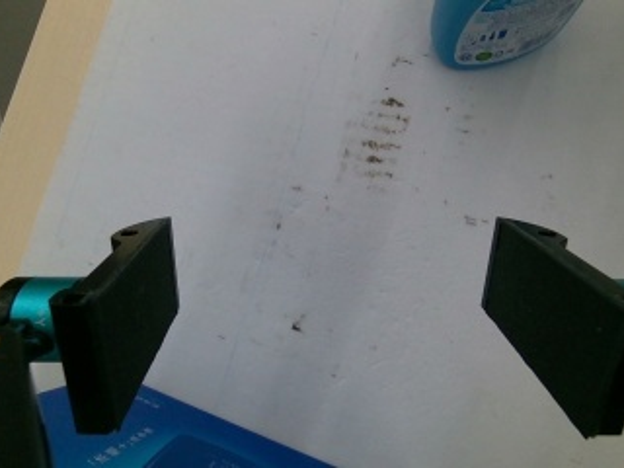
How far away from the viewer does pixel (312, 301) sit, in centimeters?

Around 30.8 centimeters.

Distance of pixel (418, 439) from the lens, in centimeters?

Pixel (418, 439) sits about 28.7 centimeters away.

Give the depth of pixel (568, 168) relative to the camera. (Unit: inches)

Around 11.6 inches.

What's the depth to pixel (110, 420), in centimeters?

About 7.3 centimeters from the camera.

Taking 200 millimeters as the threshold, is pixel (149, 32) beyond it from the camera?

Yes.

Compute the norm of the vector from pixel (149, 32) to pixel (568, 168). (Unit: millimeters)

About 345 millimeters, straight-line.

